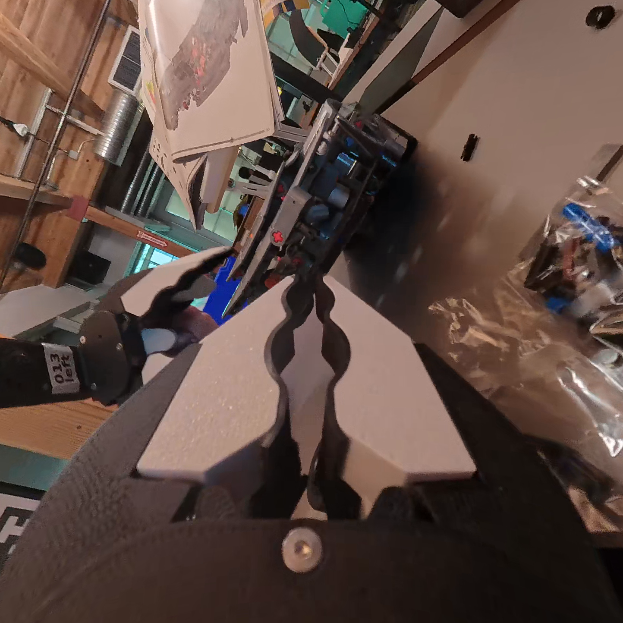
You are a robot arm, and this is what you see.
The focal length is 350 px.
<question>How far from point <571, 65> is the car @ <310, 200>? Answer in a sentence.</question>
<answer>The estimated distance from point <571, 65> to the car @ <310, 200> is 5.7 inches.</answer>
<question>which one is more distant the instruction booklet @ <207, 29> or point <211, 193>
Answer in a sentence.</question>
<answer>Between the instruction booklet @ <207, 29> and point <211, 193>, the object deeper in the scene is point <211, 193>.</answer>
<question>checking depth order, point <510, 28> or the car @ <310, 200> nearer the camera? Answer in a sentence.</question>
<answer>The nearer to the camera, of point <510, 28> and the car @ <310, 200>, is the car @ <310, 200>.</answer>
<question>How far is the instruction booklet @ <207, 29> from point <211, 193>? Answer in a sentence.</question>
<answer>The actual distance between the instruction booklet @ <207, 29> and point <211, 193> is close to 8.5 inches.</answer>
